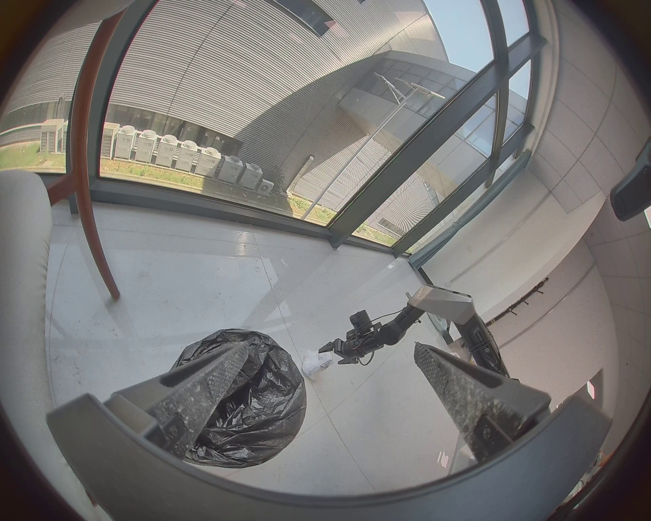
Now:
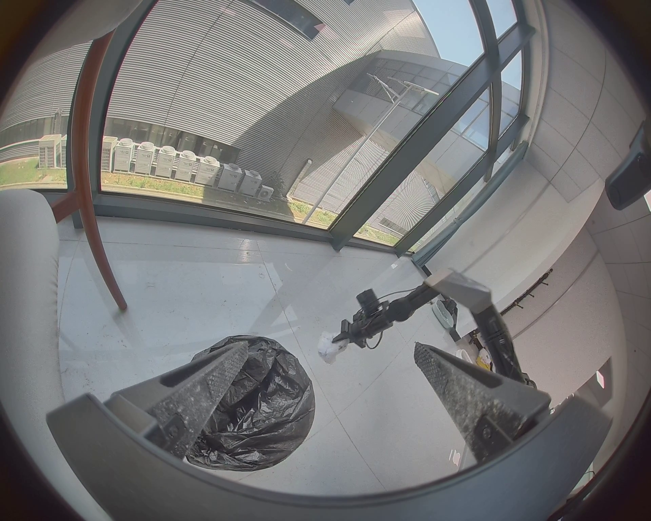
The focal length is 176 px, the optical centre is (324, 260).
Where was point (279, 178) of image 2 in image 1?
[280, 173]
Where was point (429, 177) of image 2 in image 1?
[430, 180]
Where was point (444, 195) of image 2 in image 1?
[443, 199]
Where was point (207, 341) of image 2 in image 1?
[200, 333]
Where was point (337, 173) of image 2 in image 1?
[339, 170]
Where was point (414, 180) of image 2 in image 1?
[414, 182]
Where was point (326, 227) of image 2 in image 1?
[324, 224]
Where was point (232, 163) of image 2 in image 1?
[233, 156]
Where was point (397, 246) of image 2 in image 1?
[394, 246]
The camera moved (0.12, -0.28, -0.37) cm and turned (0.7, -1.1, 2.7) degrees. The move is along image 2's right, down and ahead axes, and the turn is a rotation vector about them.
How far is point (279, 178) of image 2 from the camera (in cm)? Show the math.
In image 1: (280, 173)
Lens distortion: too large to triangulate
Estimated depth ≈ 84.5 cm
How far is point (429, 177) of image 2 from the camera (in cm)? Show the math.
In image 1: (430, 180)
Lens distortion: too large to triangulate
Estimated depth ≈ 157.0 cm
